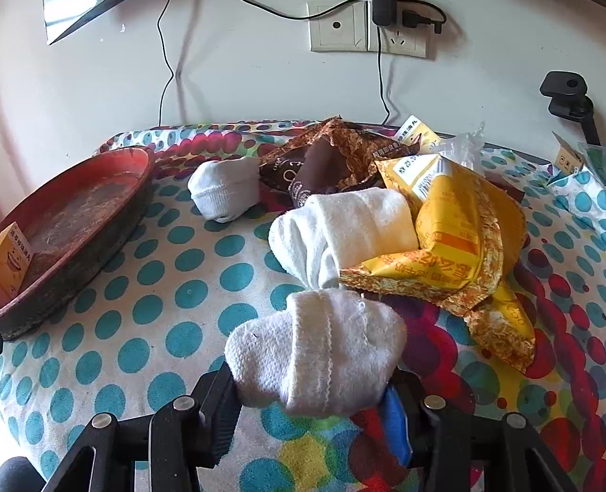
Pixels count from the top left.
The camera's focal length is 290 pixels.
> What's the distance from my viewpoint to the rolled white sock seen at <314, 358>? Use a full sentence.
The camera sees the rolled white sock seen at <314, 358> at a depth of 3.4 inches.
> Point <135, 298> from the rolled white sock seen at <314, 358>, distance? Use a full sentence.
Taking depth into account, point <135, 298> and the rolled white sock seen at <314, 358> are 6.0 inches apart.
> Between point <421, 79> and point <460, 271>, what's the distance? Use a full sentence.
In the real scene, point <421, 79> and point <460, 271> are separated by 14.8 inches, point to point.
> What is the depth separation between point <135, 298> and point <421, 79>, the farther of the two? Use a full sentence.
The depth of point <421, 79> minus the depth of point <135, 298> comes out to 6.9 inches.
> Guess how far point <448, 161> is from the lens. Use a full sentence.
As far as I can tell, point <448, 161> is 5.4 inches from the camera.
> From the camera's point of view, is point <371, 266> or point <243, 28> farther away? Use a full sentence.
For point <243, 28> versus point <371, 266>, the deeper object is point <243, 28>.
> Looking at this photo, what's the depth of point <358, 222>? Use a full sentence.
The estimated depth of point <358, 222> from the camera is 5.7 inches.
